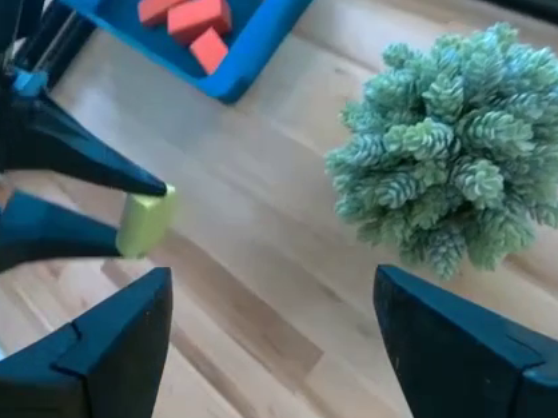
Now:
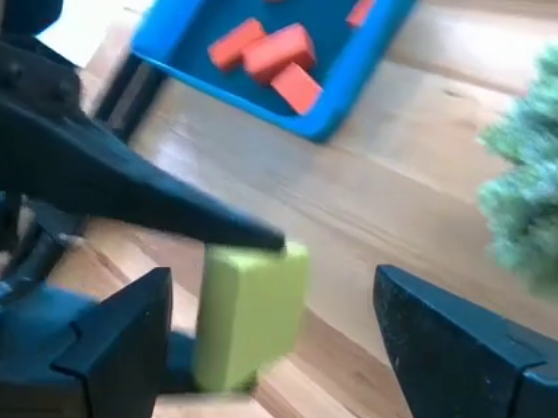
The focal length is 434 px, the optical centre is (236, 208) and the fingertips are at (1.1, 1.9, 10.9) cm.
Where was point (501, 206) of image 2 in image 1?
[338, 168]
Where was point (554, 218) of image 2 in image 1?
[372, 180]
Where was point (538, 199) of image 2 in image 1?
[359, 164]
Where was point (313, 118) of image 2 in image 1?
[218, 81]
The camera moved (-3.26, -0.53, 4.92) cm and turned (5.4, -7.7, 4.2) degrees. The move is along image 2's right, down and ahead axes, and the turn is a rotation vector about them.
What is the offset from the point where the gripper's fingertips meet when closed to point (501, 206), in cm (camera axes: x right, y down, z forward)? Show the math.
Match in image 1: (338, 168)
Lens distortion: small
Without the rotation = (338, 168) rotated by (-5.4, 7.7, -4.2) degrees = (399, 198)
Parallax in x = 399 - 501 = -102 px
Pixels from centre = 399 - 236 = 163 px
Depth = (focal length * move right - pixels from centre * move ahead) / parallax = (434 * (-3.26) - 163 * 4.92) / (-102) = (-1414.84 - 801.96) / (-102) = -2216.8 / (-102) = 21.7 cm
Right of the camera = (x - centre x) * depth / focal length = (501 - 236) * 21.7 / 434 = 13.2 cm
Down from the camera = (y - centre y) * depth / focal length = (206 - 208) * 21.7 / 434 = -0.1 cm
From the fingertips = (right, down, depth) - fingertips = (13.2, -0.1, 21.7) - (1.1, 1.9, 10.9) = (12.1, -2.0, 10.8) cm
If I closed now, would that point be between the fingertips? no
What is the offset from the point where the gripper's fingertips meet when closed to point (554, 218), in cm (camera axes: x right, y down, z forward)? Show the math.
Match in image 1: (372, 180)
Lens distortion: small
Without the rotation = (372, 180) rotated by (-5.4, 7.7, -4.2) degrees = (438, 208)
Parallax in x = 438 - 554 = -116 px
Pixels from centre = 438 - 236 = 202 px
Depth = (focal length * move right - pixels from centre * move ahead) / parallax = (434 * (-3.26) - 202 * 4.92) / (-116) = (-1414.84 - 993.84) / (-116) = -2408.68 / (-116) = 20.8 cm
Right of the camera ~ 15.5 cm
Down from the camera ~ 0.5 cm
From the fingertips = (right, down, depth) - fingertips = (15.5, 0.5, 20.8) - (1.1, 1.9, 10.9) = (14.4, -1.4, 9.9) cm
If I closed now, would that point be between the fingertips? no
